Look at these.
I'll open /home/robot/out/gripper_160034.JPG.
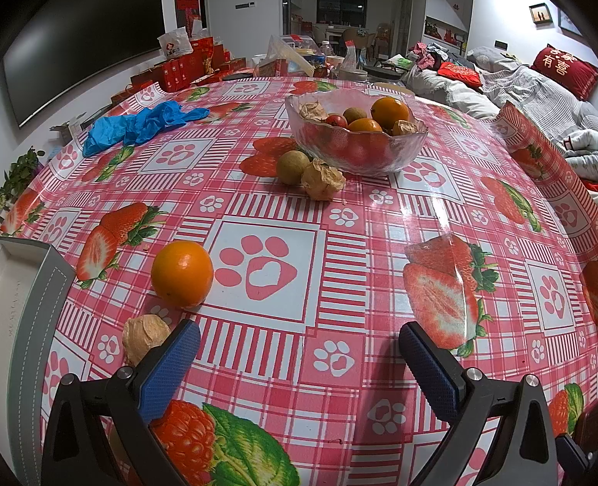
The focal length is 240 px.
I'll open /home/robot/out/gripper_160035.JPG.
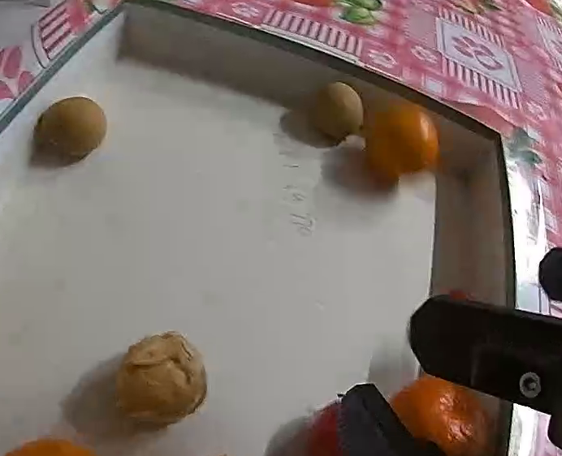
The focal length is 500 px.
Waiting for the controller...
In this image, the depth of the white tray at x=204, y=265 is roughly 191 mm.
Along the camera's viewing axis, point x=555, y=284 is 159 mm out.
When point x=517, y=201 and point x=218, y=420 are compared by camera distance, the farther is point x=517, y=201.
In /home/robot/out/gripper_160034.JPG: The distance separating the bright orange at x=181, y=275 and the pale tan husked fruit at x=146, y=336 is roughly 35 mm.
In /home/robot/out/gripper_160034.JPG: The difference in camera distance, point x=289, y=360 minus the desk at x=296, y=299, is -21 mm.
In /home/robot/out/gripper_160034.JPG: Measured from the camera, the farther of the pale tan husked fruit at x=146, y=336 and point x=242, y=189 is point x=242, y=189.
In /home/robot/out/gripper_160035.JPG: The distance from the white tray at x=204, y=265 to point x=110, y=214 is 44 mm.
